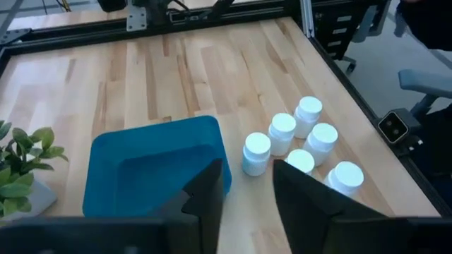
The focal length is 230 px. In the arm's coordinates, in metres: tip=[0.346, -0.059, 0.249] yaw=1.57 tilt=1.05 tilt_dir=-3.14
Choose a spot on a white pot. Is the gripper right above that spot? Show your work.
White pot: at (43, 197)
Where the gripper would land: below the picture
Offset right in the picture ≈ -0.274 m
Offset up in the picture ≈ 0.076 m
Picture right, in the arm's axes = (cos(yaw), sin(yaw)) = (cos(1.57), sin(1.57)) = (0.001, 1.000)
Picture up, in the arm's axes = (-sin(yaw), cos(yaw)) = (-1.000, 0.001)
Move = offset right × picture right + offset up × picture up = -0.274 × (0.001, 1.000) + 0.076 × (-1.000, 0.001) = (-0.076, -0.274) m
Goal = tip + move = (0.346, -0.059) + (-0.076, -0.274) = (0.270, -0.333) m
Distance to move = √((-0.076)² + (-0.274)²) = 0.284 m
Lined up (within 0.02 m)? 0.284 ≥ 0.02, so no
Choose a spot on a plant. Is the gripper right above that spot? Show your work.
Plant: at (22, 155)
Where the gripper would land: below the picture
Offset right in the picture ≈ -0.270 m
Offset up in the picture ≈ 0.101 m
Picture right, in the arm's axes = (cos(yaw), sin(yaw)) = (cos(1.57), sin(1.57)) = (0.001, 1.000)
Picture up, in the arm's axes = (-sin(yaw), cos(yaw)) = (-1.000, 0.001)
Move = offset right × picture right + offset up × picture up = -0.270 × (0.001, 1.000) + 0.101 × (-1.000, 0.001) = (-0.101, -0.270) m
Goal = tip + move = (0.346, -0.059) + (-0.101, -0.270) = (0.245, -0.329) m
Distance to move = √((-0.101)² + (-0.270)²) = 0.288 m
Lined up (within 0.02 m)? 0.288 ≥ 0.02, so no
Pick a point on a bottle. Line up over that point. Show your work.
Bottle: at (281, 129)
Where the gripper would land: below the picture
Offset right in the picture ≈ 0.070 m
Offset up in the picture ≈ 0.174 m
Picture right, in the arm's axes = (cos(yaw), sin(yaw)) = (cos(1.57), sin(1.57)) = (0.001, 1.000)
Picture up, in the arm's axes = (-sin(yaw), cos(yaw)) = (-1.000, 0.001)
Move = offset right × picture right + offset up × picture up = 0.070 × (0.001, 1.000) + 0.174 × (-1.000, 0.001) = (-0.174, 0.070) m
Goal = tip + move = (0.346, -0.059) + (-0.174, 0.070) = (0.172, 0.011) m
Distance to move = √((-0.174)² + 0.070²) = 0.188 m
Already lined up (within 0.02 m)? 0.188 ≥ 0.02, so no
